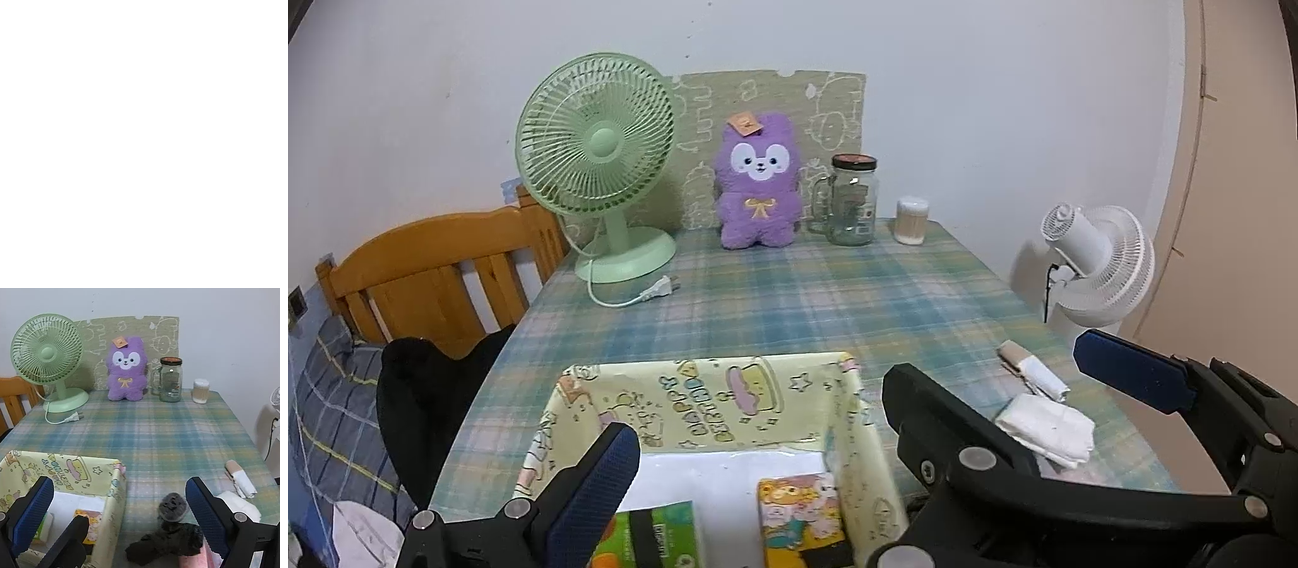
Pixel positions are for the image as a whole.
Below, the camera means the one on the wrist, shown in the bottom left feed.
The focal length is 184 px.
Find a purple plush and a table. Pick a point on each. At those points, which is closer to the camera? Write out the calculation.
Purple plush: at (127, 370), depth ≈ 56.3 cm
Table: at (165, 433), depth ≈ 45.1 cm
Comparison: 45.1 < 56.3
Closer to the camera: table
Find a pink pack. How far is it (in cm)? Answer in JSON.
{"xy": [198, 566], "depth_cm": 17.7}
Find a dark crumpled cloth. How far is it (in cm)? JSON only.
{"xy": [168, 543], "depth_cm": 18.9}
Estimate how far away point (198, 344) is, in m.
0.57
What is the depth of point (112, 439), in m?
0.45
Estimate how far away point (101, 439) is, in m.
0.45
